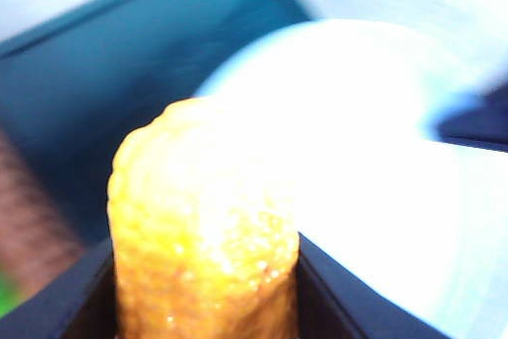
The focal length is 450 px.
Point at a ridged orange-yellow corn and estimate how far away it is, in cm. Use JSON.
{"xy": [205, 237], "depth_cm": 8.0}
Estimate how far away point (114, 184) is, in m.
0.094
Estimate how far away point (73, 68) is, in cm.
32.4
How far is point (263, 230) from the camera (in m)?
0.086
